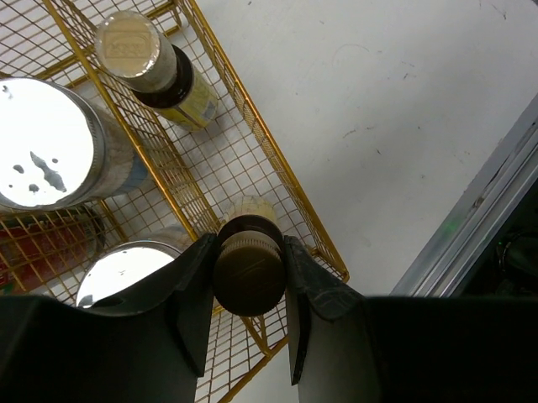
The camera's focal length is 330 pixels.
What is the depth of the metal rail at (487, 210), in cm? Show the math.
Physical span: about 5.7 cm
Opposite edges: (463, 193), (503, 222)
Apparent span = sqrt((503 - 463)^2 + (222 - 193)^2) = 49 px
Distance = focal length * physical span / apparent span = 330 * 5.7 / 49 = 38.4 cm
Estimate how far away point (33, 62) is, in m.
0.30
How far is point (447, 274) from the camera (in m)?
0.37
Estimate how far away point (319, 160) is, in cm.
34.0
